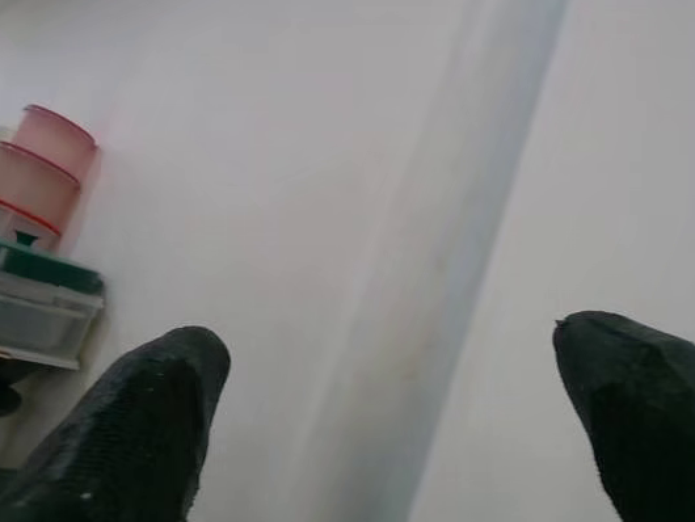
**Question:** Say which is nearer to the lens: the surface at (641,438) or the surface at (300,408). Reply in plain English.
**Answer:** Measured from the camera, the closer of the surface at (641,438) and the surface at (300,408) is the surface at (641,438).

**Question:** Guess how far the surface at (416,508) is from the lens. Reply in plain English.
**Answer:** Seen from the camera, the surface at (416,508) lies at a depth of 59.1 centimeters.

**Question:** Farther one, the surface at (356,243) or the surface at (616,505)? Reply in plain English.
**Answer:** Of the two, the surface at (356,243) and the surface at (616,505), the farther is the surface at (356,243).

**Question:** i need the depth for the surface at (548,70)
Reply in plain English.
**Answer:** From where the picture was taken, the surface at (548,70) is about 70.7 centimeters away.

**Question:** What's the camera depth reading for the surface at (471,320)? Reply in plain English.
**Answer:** Measured from the camera, the surface at (471,320) is 63.1 centimeters away.

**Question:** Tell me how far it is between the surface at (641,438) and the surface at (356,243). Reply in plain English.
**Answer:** As the crow flies, the surface at (641,438) to the surface at (356,243) is 72.2 centimeters.

